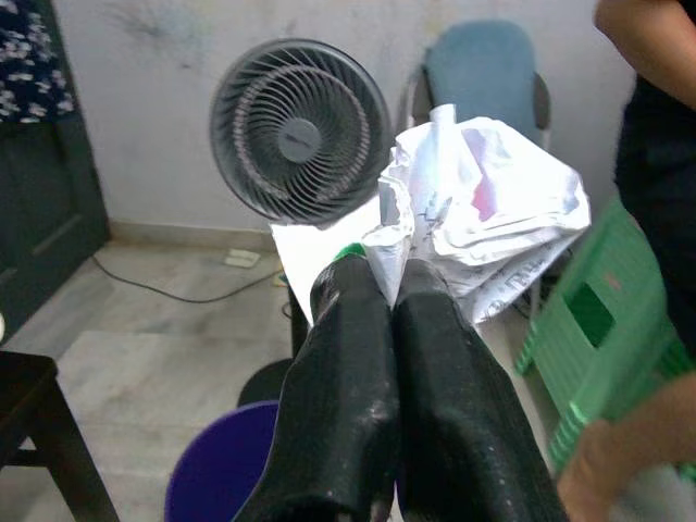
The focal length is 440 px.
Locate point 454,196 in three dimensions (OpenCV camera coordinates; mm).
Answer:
(25, -14, 102)

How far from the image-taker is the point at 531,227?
0.328 feet

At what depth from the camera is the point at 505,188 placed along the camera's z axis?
0.348 feet

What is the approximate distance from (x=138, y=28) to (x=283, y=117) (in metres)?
0.928

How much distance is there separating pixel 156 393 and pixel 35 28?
884 millimetres

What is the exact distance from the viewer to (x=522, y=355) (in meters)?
1.135

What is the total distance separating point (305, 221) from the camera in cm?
67.1

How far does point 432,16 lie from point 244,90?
84.1cm

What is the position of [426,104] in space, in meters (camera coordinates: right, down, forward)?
(0.222, -0.430, 1.232)

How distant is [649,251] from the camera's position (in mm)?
794

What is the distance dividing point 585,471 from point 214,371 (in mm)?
823

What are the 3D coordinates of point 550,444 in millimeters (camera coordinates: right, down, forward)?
(443, 405, 959)

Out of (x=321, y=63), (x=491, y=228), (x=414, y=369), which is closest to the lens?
(x=414, y=369)

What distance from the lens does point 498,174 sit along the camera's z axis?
10.9cm

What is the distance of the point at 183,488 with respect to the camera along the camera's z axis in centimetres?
60.0

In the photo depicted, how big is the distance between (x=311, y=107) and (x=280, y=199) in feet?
0.466

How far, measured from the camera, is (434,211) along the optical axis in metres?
0.100

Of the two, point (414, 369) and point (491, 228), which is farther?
point (491, 228)

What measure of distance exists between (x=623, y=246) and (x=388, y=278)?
37.32 inches

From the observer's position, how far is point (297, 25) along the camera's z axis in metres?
1.237

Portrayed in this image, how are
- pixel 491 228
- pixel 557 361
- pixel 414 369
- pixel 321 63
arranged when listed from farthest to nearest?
pixel 557 361, pixel 321 63, pixel 491 228, pixel 414 369

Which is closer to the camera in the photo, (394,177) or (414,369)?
(414,369)

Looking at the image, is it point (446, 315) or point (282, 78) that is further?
point (282, 78)
